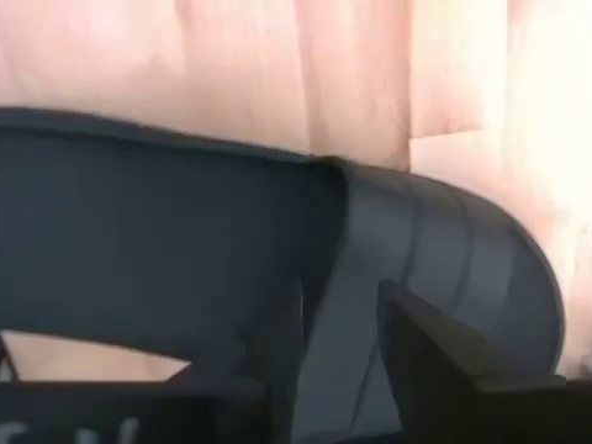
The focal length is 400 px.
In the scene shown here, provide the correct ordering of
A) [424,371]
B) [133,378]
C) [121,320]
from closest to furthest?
1. [424,371]
2. [121,320]
3. [133,378]

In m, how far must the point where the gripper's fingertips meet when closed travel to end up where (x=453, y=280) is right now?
0.049

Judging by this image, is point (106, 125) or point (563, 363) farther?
point (563, 363)

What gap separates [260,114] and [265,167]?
0.025 meters

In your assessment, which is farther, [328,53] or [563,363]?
[563,363]

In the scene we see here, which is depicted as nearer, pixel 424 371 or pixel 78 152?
pixel 424 371

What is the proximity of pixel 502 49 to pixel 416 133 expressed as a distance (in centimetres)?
5.3

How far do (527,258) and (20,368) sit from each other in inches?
9.26

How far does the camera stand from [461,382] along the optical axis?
0.060 metres

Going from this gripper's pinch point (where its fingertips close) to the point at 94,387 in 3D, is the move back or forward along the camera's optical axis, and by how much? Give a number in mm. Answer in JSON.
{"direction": "back", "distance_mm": 75}

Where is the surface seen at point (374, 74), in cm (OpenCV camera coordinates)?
(3.4, -6.3, 17.0)

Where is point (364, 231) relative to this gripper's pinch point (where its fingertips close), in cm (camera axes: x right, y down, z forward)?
(0.7, -1.6, 1.2)

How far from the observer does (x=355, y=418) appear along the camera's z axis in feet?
0.459

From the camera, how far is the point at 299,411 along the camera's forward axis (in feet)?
0.433

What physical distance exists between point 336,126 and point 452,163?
0.195 feet

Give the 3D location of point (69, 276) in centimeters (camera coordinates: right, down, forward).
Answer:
(-9.3, 2.3, 16.5)

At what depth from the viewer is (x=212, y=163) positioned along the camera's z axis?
159mm

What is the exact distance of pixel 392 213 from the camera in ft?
0.412

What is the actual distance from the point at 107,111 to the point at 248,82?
0.057 meters

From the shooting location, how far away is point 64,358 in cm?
18.8

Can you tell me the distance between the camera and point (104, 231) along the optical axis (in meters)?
0.161

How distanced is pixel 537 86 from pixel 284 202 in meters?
0.132

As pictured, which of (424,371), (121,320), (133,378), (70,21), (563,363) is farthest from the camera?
(563,363)

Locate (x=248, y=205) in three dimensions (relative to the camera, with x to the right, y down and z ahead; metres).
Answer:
(-0.019, -0.007, 0.163)

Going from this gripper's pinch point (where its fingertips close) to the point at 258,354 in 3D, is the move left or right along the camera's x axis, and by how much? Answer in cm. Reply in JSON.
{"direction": "left", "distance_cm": 1.9}

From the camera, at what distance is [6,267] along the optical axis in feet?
0.529

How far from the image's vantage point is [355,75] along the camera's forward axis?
0.556ft
